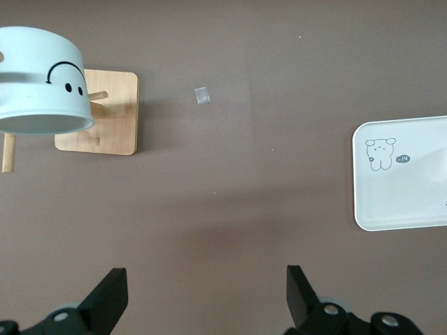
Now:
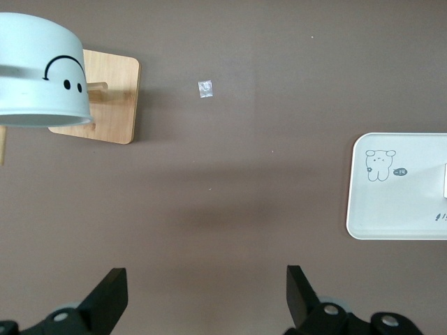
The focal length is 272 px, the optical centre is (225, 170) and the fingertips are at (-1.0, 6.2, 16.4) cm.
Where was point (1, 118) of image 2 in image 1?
[9, 122]
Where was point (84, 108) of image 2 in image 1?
[86, 110]
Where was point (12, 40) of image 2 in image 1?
[17, 49]
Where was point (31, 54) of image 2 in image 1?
[34, 60]
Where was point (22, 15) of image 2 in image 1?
[25, 28]
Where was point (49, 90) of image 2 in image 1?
[52, 92]
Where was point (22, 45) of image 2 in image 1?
[25, 53]
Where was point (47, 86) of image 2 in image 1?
[50, 89]
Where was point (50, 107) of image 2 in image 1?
[53, 108]
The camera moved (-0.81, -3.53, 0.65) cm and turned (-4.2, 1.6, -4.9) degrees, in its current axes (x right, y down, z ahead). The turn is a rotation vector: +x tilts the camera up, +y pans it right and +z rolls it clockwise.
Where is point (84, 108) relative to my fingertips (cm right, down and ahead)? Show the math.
Same point in image 1: (86, 110)
Lens distortion: small
With the camera's turn undone = (86, 110) rotated by (4.2, -1.6, 4.9) degrees = (80, 75)
Disparity in y = 75 - 108 = -33 px
Pixels from centre = 75 - 170 = -95 px
Depth = (focal length · move down - pixels from centre · move ahead) / disparity = (272 · (-3.53) - (-95) · 0.65) / (-33) = (-960.16 - (-61.75)) / (-33) = -898.41 / (-33) = 27.2 cm
Right of the camera ≈ -14.3 cm
Down from the camera ≈ -6.2 cm
From the fingertips = (right, down, depth) - fingertips = (-14.3, -6.2, 27.2) - (-1.0, 6.2, 16.4) = (-13.3, -12.4, 10.8) cm
If I closed now, would that point be between the fingertips? no
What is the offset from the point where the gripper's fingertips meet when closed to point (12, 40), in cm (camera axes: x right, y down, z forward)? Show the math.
Same point in image 1: (17, 49)
Lens distortion: small
With the camera's turn undone = (17, 49) rotated by (4.2, -1.6, 4.9) degrees = (9, 2)
Disparity in y = 2 - 40 = -38 px
Pixels from centre = 2 - 170 = -168 px
Depth = (focal length · move down - pixels from centre · move ahead) / disparity = (272 · (-3.53) - (-168) · 0.65) / (-38) = (-960.16 - (-109.2)) / (-38) = -850.96 / (-38) = 22.4 cm
Right of the camera ≈ -17.8 cm
Down from the camera ≈ -10.9 cm
From the fingertips = (right, down, depth) - fingertips = (-17.8, -10.9, 22.4) - (-1.0, 6.2, 16.4) = (-16.8, -17.1, 6.0) cm
If I closed now, would that point be between the fingertips? no
